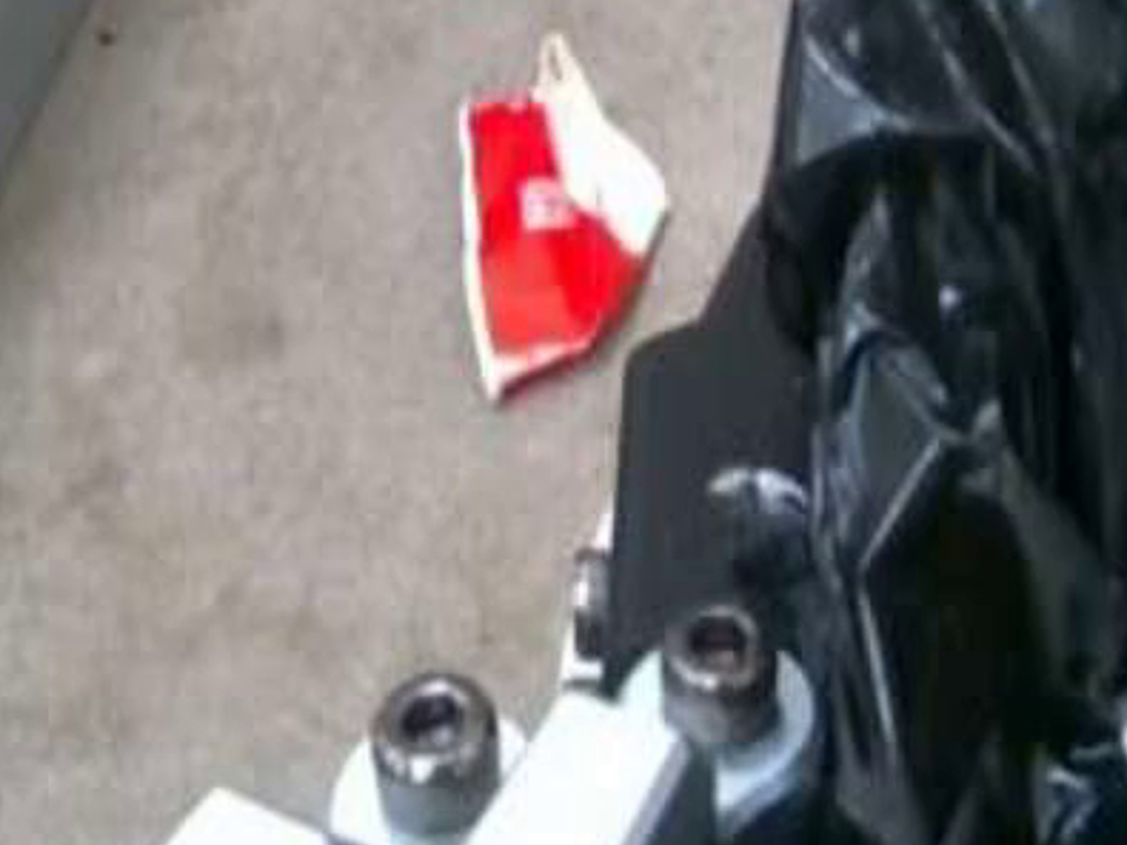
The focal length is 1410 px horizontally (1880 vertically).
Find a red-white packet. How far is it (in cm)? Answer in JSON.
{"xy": [566, 198], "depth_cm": 67.5}
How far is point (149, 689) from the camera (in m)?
0.568
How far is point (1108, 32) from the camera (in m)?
0.118
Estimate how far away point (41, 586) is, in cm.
60.5
